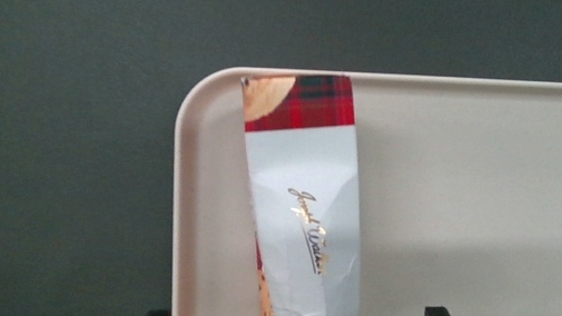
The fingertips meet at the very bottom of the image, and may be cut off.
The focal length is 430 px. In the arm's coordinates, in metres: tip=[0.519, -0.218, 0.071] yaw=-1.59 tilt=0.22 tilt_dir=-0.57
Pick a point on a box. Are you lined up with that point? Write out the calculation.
Box: pixel (301, 220)
Spot straight below the gripper: (294, 309)
Offset right in the picture ≈ 0.001 m
Offset up in the picture ≈ 0.037 m
Picture right, in the arm's axes = (cos(yaw), sin(yaw)) = (cos(-1.59), sin(-1.59)) = (-0.019, -1.000)
Picture up, in the arm's axes = (-sin(yaw), cos(yaw)) = (1.000, -0.019)
Move = offset right * picture right + offset up * picture up = 0.001 * (-0.019, -1.000) + 0.037 * (1.000, -0.019) = (0.037, -0.002) m
Target = tip + move = (0.519, -0.218) + (0.037, -0.002) = (0.556, -0.220) m
Distance to move = sqrt(0.037^2 + (-0.002)^2) = 0.037 m
Lined up (within 0.02 m)? 0.037 >= 0.02, so no
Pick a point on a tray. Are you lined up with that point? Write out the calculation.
Tray: pixel (502, 188)
Spot straight below the gripper: (294, 309)
Offset right in the picture ≈ 0.117 m
Offset up in the picture ≈ 0.043 m
Picture right, in the arm's axes = (cos(yaw), sin(yaw)) = (cos(-1.59), sin(-1.59)) = (-0.019, -1.000)
Picture up, in the arm's axes = (-sin(yaw), cos(yaw)) = (1.000, -0.019)
Move = offset right * picture right + offset up * picture up = 0.117 * (-0.019, -1.000) + 0.043 * (1.000, -0.019) = (0.041, -0.118) m
Target = tip + move = (0.519, -0.218) + (0.041, -0.118) = (0.560, -0.336) m
Distance to move = sqrt(0.041^2 + (-0.118)^2) = 0.125 m
Lined up (within 0.02 m)? 0.125 >= 0.02, so no
